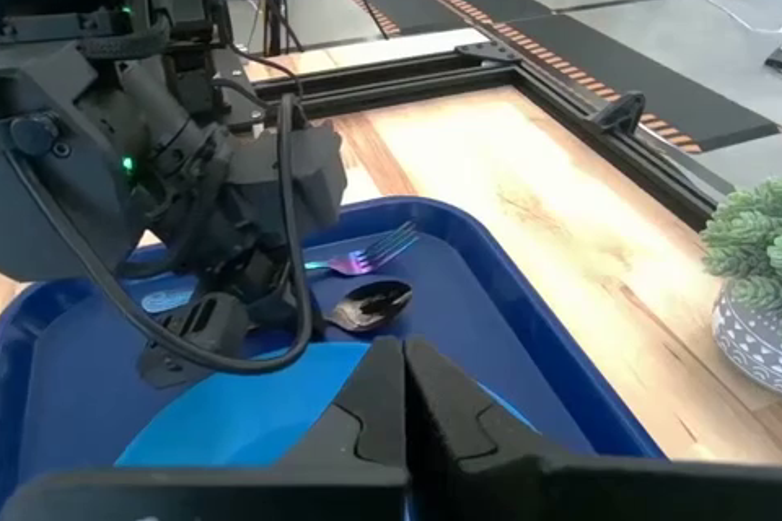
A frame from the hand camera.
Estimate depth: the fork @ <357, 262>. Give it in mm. 406 mm
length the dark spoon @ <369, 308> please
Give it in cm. 6 cm
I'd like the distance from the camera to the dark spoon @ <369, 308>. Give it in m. 0.37 m
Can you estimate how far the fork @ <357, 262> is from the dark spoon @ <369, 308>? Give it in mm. 51 mm
